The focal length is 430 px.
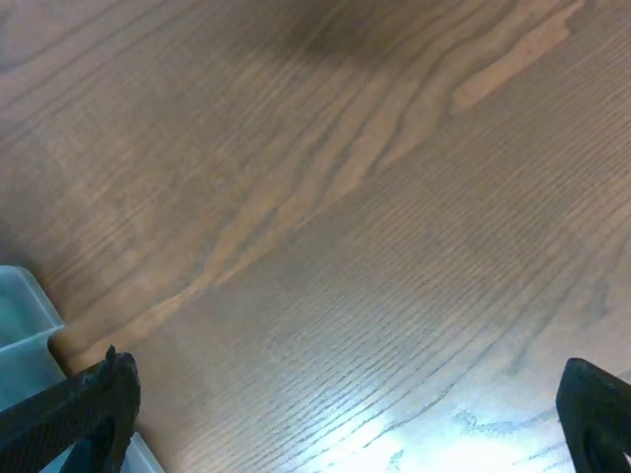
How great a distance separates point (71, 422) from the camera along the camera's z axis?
77 millimetres

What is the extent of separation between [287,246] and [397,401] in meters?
0.142

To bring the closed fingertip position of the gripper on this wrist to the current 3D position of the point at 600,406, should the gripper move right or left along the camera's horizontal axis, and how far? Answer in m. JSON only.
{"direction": "right", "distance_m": 0.047}

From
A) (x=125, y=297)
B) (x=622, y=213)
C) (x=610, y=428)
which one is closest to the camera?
(x=610, y=428)

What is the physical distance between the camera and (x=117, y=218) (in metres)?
0.349

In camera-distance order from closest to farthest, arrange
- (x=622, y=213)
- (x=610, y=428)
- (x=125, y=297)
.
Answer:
(x=610, y=428)
(x=622, y=213)
(x=125, y=297)

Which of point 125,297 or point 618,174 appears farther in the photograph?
point 125,297

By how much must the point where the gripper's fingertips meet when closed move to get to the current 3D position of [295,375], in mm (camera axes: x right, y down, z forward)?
(-22, 71, 232)

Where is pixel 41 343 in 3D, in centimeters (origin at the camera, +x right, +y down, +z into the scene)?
(-21.2, 8.3, 34.6)

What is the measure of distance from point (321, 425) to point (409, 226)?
0.538 feet

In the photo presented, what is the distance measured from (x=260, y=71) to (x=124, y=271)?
19.0 centimetres

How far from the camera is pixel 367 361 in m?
0.317

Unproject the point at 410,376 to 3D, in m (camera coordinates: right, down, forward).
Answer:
(0.071, 0.104, 0.312)

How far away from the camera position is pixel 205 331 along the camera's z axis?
0.338 m

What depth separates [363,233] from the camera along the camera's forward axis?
1.040 feet

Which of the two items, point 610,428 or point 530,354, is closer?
point 610,428

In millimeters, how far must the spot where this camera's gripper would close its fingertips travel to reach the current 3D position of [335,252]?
227

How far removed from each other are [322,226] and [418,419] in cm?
16.0

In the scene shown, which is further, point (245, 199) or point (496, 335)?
point (245, 199)

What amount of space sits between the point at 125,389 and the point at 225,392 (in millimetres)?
258

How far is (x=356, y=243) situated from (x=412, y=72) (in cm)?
13.3

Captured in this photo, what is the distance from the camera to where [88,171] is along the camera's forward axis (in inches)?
13.90

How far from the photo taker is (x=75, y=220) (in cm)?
35.5

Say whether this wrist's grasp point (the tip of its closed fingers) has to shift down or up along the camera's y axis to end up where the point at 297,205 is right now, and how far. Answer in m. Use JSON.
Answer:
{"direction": "up", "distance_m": 0.058}

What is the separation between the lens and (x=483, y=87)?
302mm

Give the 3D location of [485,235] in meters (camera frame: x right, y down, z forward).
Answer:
(0.124, 0.000, 0.302)

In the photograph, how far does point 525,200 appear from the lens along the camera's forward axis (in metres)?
0.298
